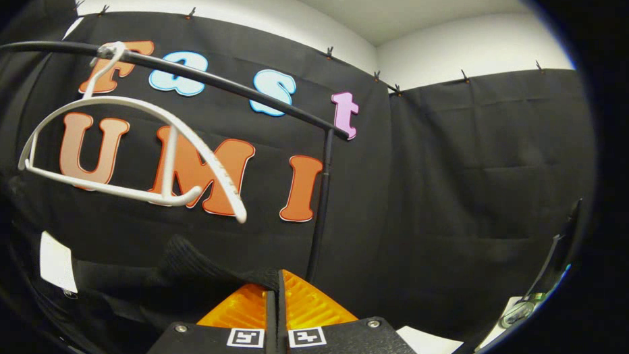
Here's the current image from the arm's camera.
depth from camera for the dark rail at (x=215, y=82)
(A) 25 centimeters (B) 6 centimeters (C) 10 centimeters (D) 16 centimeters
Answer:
A
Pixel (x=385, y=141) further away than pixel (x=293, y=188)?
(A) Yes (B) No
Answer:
A
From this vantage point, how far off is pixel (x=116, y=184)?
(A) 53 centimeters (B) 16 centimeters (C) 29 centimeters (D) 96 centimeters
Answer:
A
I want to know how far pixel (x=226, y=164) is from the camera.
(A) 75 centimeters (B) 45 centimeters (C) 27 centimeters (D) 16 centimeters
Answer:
A
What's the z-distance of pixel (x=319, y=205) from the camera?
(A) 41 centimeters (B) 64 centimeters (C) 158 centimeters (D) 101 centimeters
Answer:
A
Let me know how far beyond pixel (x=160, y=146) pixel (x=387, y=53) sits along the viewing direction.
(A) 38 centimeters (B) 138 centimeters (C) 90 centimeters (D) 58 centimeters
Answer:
B
